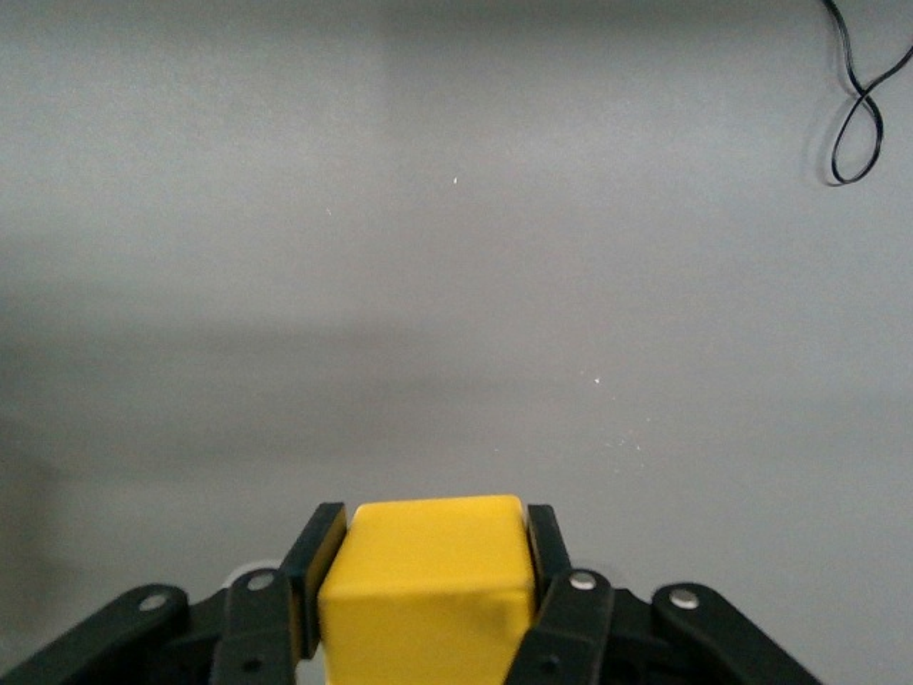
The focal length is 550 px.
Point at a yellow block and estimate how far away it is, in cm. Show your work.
Position in the image: (425, 600)
Edges: (320, 590), (532, 590)
Size in the image = 532 - 320 = 212 px
Actual size ≈ 4.7 cm
Distance from the camera = focal length · actual size / size in the image = 550 · 4.7 / 212 = 12.2 cm
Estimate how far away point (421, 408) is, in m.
0.564
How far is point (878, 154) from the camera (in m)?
0.475
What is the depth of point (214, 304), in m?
0.544
